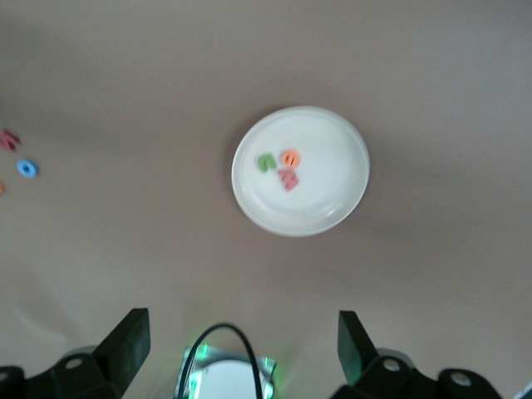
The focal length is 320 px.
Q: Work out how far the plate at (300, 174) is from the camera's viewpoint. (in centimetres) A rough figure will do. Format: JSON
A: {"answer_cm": 49}
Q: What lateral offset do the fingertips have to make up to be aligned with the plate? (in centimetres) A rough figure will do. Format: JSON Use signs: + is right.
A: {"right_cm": 6}
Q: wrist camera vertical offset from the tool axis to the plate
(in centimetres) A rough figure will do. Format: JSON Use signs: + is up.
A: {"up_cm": 6}
